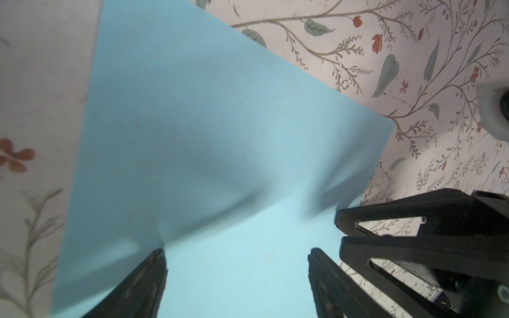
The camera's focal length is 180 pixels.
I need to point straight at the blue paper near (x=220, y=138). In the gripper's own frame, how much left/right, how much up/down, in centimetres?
Left: 0.9 cm; up: 5.4 cm.

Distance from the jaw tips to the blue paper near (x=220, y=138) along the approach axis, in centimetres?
Approximately 2.7 cm.

